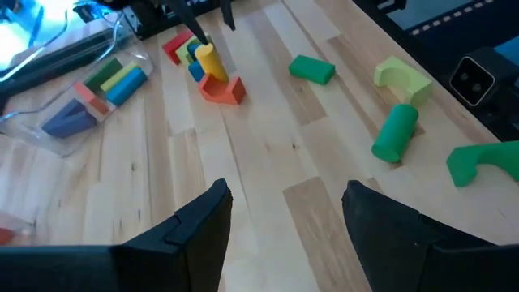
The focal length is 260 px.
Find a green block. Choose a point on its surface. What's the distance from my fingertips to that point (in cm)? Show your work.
Where the fingertips would meet: at (286, 194), depth ≈ 11.0 cm
Green block: at (312, 69), depth ≈ 36.8 cm
Forward = object depth - fingertip depth = 36.8 - 11.0 = 25.8 cm
Right of the fingertips ≈ 6.1 cm
Down from the fingertips ≈ -13.0 cm
Total distance = sqrt(forward^2 + right^2 + down^2) = sqrt(25.8^2 + 6.1^2 + (-13.0)^2) = 29.5 cm
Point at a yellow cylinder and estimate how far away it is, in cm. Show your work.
Pixel: (208, 59)
Edges: (201, 68), (220, 60)
Span in pixels = sqrt((220 - 201)^2 + (68 - 60)^2) = 21 px
Actual span ≈ 3.0 cm
Depth = focal length * actual span / span in pixels = 260 * 3.0 / 21 = 37.1 cm
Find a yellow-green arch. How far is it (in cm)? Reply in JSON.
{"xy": [401, 79], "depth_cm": 31.8}
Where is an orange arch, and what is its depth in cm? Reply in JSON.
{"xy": [222, 89], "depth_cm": 39.7}
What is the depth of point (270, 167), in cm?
32.2
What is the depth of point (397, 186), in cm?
27.2
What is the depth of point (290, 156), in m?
0.323
